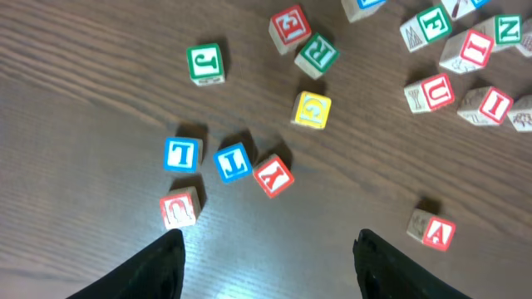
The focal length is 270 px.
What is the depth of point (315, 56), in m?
0.26
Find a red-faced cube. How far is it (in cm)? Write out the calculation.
Position in the image: (272, 174)
Edge pixels: (262, 162), (283, 189)
Apparent size = sqrt((283 - 262)**2 + (189 - 162)**2) = 34 px
Real size ~ 3.3 cm
Depth = focal length * real size / apparent size = 270 * 3.3 / 34 = 26.2 cm
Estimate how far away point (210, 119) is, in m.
0.28
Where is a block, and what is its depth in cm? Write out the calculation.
Position in the image: (291, 31)
Edge pixels: (272, 38), (306, 21)
Apparent size = sqrt((306 - 272)**2 + (38 - 21)**2) = 38 px
Real size ~ 3.6 cm
Depth = focal length * real size / apparent size = 270 * 3.6 / 38 = 25.6 cm
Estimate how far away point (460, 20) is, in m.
0.29
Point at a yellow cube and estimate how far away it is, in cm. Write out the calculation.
Position in the image: (312, 104)
Edge pixels: (306, 127), (315, 94)
Apparent size = sqrt((315 - 306)**2 + (127 - 94)**2) = 34 px
Real size ~ 3.3 cm
Depth = focal length * real size / apparent size = 270 * 3.3 / 34 = 26.2 cm
